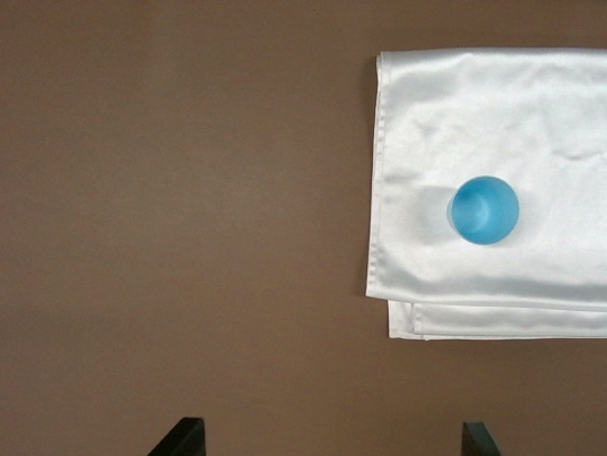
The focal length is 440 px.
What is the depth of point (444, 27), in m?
0.538
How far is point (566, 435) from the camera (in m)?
0.593
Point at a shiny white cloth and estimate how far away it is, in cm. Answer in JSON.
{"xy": [603, 138], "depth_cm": 54.6}
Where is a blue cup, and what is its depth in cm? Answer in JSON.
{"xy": [485, 206], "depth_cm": 47.0}
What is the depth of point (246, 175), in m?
0.561
